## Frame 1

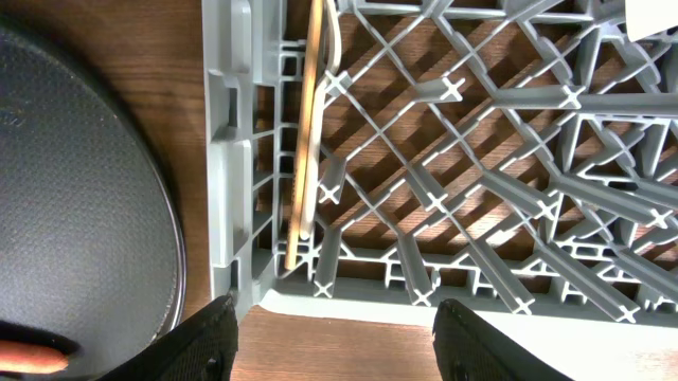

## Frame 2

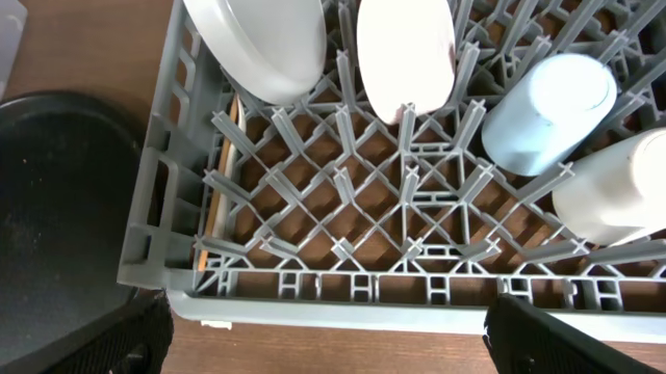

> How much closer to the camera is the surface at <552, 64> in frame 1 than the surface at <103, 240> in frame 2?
163 mm
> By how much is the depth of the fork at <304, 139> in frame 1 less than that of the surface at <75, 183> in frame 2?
174 mm
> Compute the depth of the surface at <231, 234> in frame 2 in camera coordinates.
342 mm
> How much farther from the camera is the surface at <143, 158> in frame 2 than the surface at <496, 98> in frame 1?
50 mm
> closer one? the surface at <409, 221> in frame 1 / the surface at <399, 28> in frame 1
the surface at <399, 28> in frame 1
